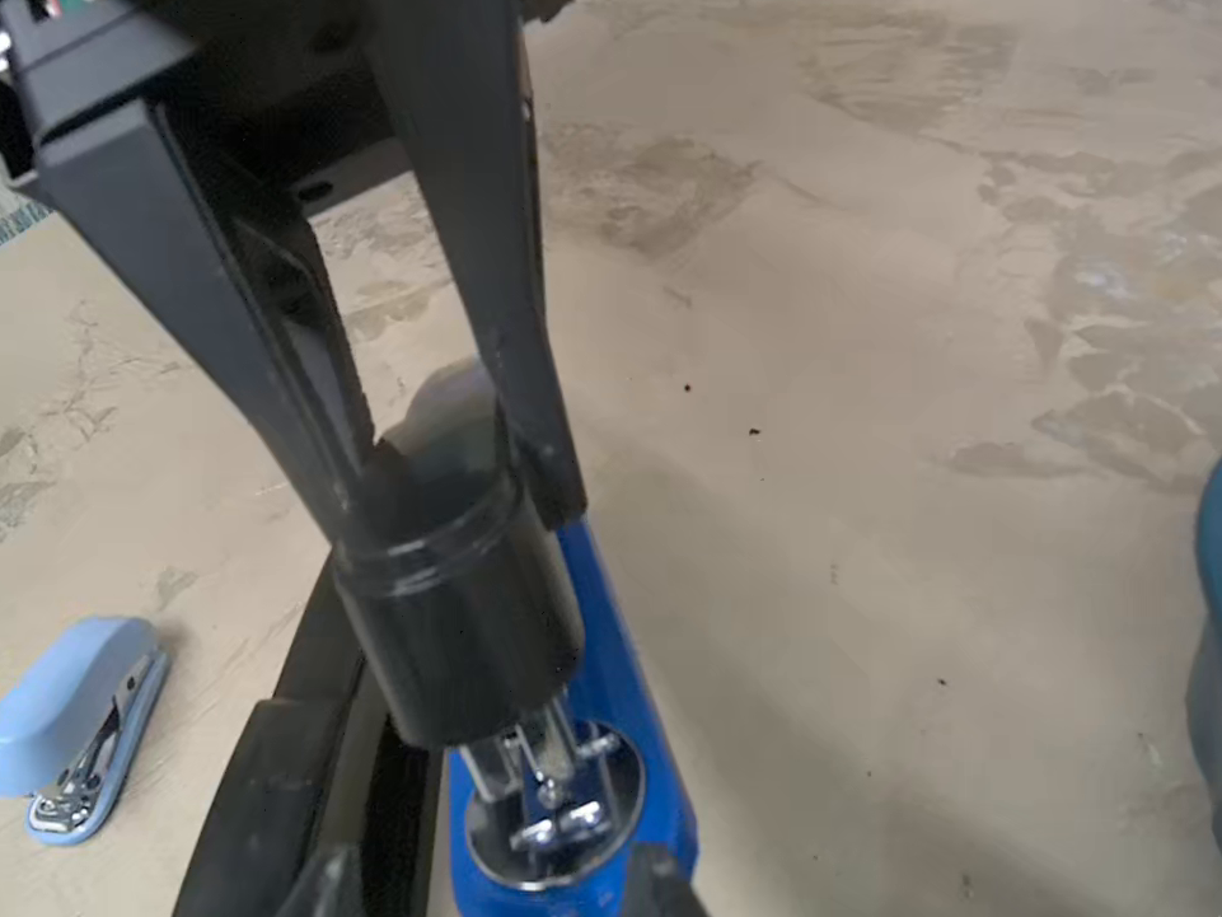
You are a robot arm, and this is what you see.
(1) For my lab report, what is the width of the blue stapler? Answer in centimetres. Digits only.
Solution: 4.0
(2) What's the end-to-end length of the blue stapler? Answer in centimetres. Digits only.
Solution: 5.9
